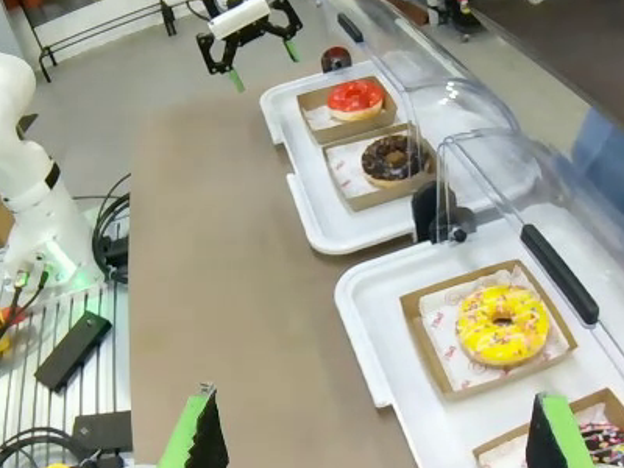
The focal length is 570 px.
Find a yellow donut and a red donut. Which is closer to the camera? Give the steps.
Yellow donut: pixel (504, 322), depth: about 55.2 cm
Red donut: pixel (354, 100), depth: about 89.3 cm
Comparison: 55.2 < 89.3
Closer: yellow donut
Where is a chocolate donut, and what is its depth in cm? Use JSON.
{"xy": [397, 158], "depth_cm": 76.8}
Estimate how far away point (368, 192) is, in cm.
72.0
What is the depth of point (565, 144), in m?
2.13
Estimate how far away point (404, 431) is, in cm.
51.8
